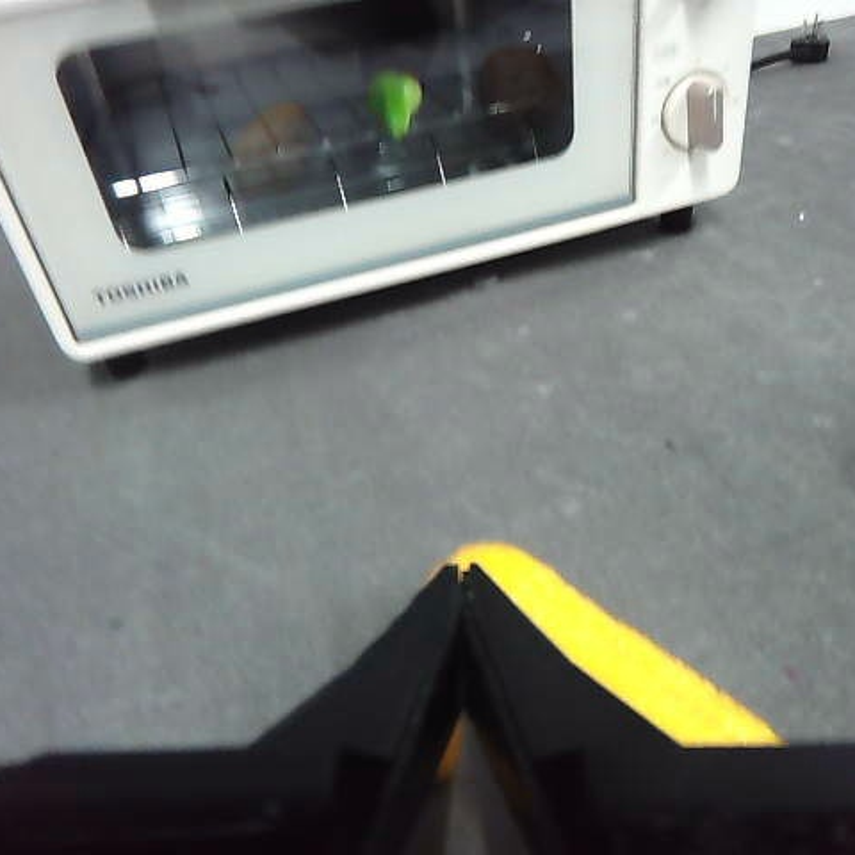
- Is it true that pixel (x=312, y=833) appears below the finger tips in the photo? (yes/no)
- yes
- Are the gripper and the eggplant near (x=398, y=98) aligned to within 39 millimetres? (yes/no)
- no
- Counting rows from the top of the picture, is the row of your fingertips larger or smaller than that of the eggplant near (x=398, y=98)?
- larger
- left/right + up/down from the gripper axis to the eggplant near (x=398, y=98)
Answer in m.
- left 0.030 metres, up 0.083 metres
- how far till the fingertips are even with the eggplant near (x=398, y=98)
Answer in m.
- roughly 0.301 metres
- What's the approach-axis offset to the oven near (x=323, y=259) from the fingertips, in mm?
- roughly 296 millimetres
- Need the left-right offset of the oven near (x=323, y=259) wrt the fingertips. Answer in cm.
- left 6.9 centimetres
